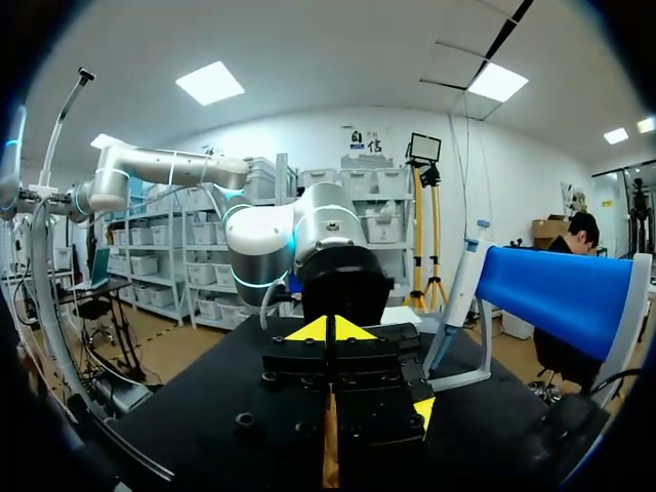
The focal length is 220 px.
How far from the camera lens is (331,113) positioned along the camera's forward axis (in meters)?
2.356

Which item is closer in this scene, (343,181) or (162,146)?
(343,181)

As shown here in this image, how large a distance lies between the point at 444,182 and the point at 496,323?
177.9cm

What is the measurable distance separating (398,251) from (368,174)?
0.930 m

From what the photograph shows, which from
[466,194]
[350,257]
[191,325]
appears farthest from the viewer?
[466,194]

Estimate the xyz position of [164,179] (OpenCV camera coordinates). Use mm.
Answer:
(-478, -170, 461)

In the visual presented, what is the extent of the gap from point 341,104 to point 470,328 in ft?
9.891

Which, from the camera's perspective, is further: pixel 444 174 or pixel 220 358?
pixel 444 174

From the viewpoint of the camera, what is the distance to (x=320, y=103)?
2.250 m

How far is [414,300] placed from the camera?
1.672 metres

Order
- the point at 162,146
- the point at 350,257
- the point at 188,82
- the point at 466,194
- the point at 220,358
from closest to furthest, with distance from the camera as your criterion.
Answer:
1. the point at 350,257
2. the point at 220,358
3. the point at 188,82
4. the point at 466,194
5. the point at 162,146

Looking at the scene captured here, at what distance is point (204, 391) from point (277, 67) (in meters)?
2.322

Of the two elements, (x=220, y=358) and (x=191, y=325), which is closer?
(x=220, y=358)

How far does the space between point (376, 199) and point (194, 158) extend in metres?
1.512

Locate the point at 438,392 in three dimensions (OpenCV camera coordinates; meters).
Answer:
(0.191, 0.275, 0.283)

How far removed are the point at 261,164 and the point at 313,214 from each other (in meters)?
1.889

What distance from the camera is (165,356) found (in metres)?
1.295

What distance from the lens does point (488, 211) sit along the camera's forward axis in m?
2.219

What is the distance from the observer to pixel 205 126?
2.422 m

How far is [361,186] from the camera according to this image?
6.024 ft

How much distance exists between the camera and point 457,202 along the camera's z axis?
7.374 ft

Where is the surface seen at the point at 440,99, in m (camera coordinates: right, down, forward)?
(1.305, -1.691, 1.971)

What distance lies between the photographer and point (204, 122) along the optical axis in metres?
2.308
